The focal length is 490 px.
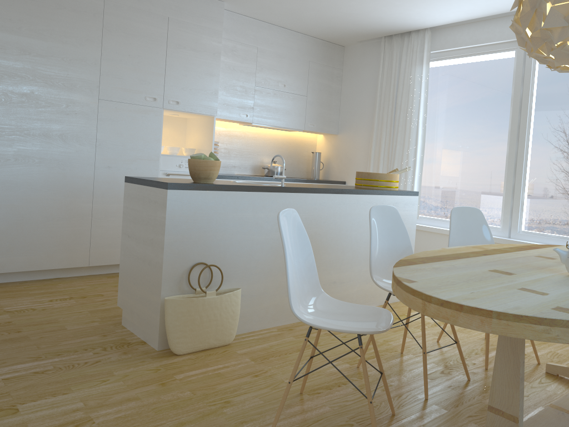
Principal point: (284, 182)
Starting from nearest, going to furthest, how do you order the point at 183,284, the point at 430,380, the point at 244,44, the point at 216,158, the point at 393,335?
the point at 430,380 < the point at 183,284 < the point at 216,158 < the point at 393,335 < the point at 244,44

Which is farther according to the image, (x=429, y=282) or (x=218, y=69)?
(x=218, y=69)

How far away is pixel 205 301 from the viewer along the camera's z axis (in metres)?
2.78

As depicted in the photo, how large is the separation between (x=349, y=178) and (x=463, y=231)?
3.01 metres

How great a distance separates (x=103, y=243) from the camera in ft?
14.3

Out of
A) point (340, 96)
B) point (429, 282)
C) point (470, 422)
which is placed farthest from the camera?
point (340, 96)

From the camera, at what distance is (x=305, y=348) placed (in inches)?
117

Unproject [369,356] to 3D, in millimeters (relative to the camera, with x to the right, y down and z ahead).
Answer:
(501, 1029, 2908)

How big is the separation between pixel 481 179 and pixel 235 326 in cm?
324

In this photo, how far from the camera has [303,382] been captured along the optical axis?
2351 millimetres

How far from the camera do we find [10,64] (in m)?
3.78

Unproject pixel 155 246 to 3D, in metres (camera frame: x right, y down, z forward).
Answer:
(-0.74, 0.37, 2.83)

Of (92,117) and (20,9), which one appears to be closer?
(20,9)

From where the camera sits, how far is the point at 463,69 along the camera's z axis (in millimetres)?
5231

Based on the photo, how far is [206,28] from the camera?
16.0ft

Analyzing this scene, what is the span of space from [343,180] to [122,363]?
424 centimetres

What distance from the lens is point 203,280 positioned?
293cm

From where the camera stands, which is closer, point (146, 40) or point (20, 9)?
point (20, 9)

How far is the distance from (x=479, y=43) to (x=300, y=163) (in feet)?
8.68

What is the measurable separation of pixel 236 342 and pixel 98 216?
78.4 inches

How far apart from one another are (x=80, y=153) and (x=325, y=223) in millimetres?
2177

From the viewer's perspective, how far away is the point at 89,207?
4243mm

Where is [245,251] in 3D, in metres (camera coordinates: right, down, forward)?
(-0.25, 0.43, 3.12)
